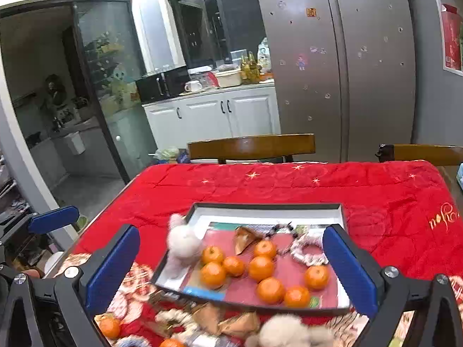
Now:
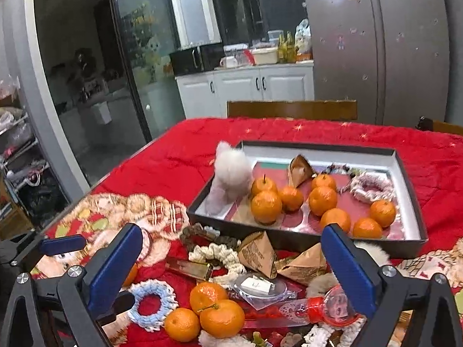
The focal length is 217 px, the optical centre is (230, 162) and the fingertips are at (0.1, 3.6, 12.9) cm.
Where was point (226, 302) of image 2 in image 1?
out of view
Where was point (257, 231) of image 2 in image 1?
[203, 302]
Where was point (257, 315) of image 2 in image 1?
out of view
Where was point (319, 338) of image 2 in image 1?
out of view
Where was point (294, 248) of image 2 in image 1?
[238, 309]
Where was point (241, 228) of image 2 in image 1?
[192, 297]
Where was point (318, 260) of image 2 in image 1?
[250, 324]
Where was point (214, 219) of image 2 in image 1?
[171, 289]
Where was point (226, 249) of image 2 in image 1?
[183, 313]
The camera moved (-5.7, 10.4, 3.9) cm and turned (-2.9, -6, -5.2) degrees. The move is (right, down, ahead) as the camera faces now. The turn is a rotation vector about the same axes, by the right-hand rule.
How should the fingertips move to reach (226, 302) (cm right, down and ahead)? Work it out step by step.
Match in image 1: out of view, so can't triangulate
Depth by eye ≈ 15.9 cm
Right of the camera ≈ -0.4 cm
Down from the camera ≈ 12.1 cm
Offset = (right, down, depth) − fingertips = (-0.4, 12.1, 15.9) − (0.1, 3.6, 12.9) = (-0.5, 8.5, 3.0) cm
If I closed now, would that point be between the fingertips? no
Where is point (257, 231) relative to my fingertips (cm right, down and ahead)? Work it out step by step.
Match in image 1: (203, 302)
Lens distortion: too large to triangulate
Depth by eye ≈ 24.1 cm
Right of the camera ≈ 3.1 cm
Down from the camera ≈ 7.9 cm
Offset = (right, down, depth) − fingertips = (3.1, 7.9, 24.1) − (0.1, 3.6, 12.9) = (3.0, 4.3, 11.2) cm
If I closed now, would that point be between the fingertips? no
